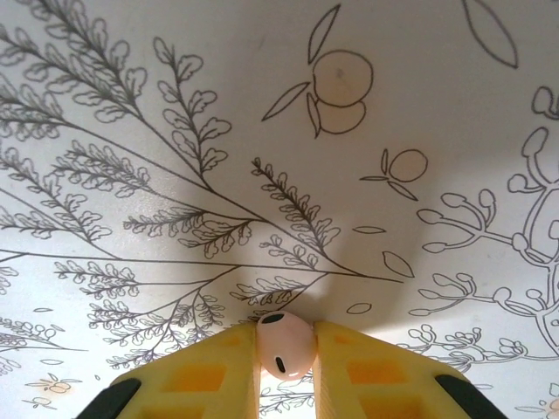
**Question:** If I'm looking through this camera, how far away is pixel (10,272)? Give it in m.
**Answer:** Around 0.080 m.

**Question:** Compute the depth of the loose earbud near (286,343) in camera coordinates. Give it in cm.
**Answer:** Around 7.9 cm.

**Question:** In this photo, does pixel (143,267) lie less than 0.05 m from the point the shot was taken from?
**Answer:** No.

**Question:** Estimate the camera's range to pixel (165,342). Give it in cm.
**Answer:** Around 9.7 cm.

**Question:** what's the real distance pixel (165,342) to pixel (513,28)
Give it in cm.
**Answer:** Around 10.4 cm.

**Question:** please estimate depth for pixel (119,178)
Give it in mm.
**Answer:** Around 64 mm.

